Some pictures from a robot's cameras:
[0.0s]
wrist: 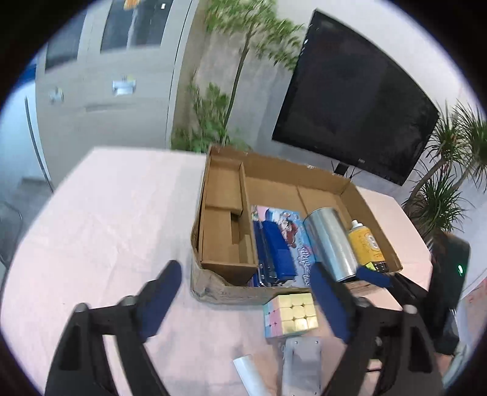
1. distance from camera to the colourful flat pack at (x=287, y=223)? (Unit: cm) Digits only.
37.0
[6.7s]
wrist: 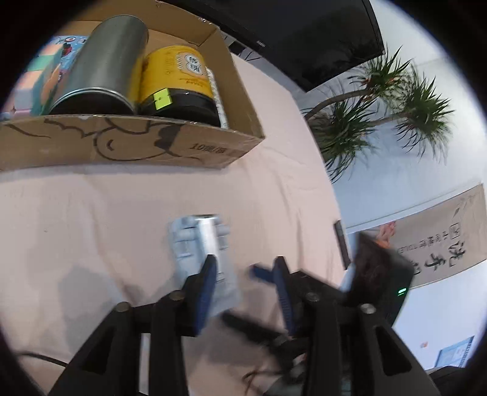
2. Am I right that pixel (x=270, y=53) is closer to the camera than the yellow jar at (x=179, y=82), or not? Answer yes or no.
no
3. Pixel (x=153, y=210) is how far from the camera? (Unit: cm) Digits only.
17.2
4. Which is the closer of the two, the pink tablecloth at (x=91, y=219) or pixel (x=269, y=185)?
pink tablecloth at (x=91, y=219)
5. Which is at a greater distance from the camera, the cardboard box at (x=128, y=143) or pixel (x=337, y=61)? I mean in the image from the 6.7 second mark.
pixel (x=337, y=61)
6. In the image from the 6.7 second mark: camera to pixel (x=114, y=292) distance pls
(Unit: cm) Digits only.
12.0
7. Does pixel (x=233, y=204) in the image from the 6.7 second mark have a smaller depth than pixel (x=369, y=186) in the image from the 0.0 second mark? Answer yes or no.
yes
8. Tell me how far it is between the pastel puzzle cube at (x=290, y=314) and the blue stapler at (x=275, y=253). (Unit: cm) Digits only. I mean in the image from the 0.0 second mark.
8.9
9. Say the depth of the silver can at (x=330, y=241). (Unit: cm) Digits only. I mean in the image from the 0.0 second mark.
31.2
